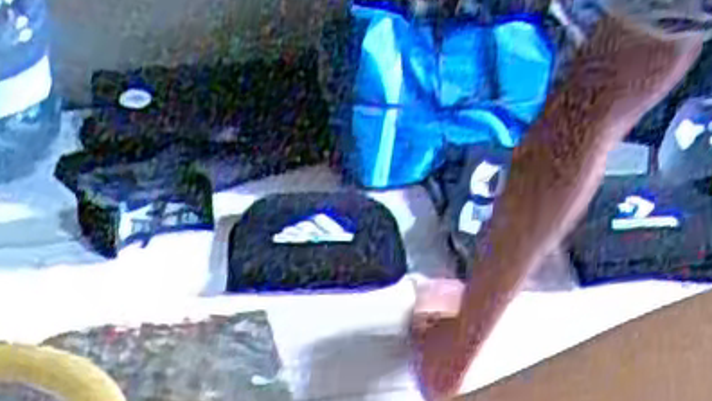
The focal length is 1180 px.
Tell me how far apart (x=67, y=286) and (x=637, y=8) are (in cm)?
98.3

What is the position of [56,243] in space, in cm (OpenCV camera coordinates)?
(-43.9, 6.4, 173.7)

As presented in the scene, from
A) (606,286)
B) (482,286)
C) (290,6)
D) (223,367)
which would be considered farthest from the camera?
(290,6)

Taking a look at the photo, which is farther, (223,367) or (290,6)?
(290,6)

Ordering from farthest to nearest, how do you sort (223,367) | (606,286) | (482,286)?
(606,286), (482,286), (223,367)

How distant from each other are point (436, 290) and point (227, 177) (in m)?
0.488

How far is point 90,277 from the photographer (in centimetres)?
172.9

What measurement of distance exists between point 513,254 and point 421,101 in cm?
34.9

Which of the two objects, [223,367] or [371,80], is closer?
[223,367]

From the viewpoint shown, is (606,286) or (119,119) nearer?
(606,286)

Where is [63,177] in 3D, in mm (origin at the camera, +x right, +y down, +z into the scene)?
(-456, -36, 1851)

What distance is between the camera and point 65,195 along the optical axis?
183.4 centimetres

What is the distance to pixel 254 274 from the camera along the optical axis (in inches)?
67.58

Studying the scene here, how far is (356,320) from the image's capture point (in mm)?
1644

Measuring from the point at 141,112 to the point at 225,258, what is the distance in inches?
15.82

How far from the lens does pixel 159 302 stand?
1.690m

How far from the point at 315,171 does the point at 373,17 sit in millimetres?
249

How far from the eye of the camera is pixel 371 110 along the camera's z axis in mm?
1770

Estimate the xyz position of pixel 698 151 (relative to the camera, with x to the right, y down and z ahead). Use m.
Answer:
(0.539, -0.076, 1.848)

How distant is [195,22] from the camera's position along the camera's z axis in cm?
195.3

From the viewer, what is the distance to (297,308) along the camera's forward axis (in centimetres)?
158.2

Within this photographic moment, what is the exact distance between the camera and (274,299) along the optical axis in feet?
5.253

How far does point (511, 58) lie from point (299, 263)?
1.582 ft
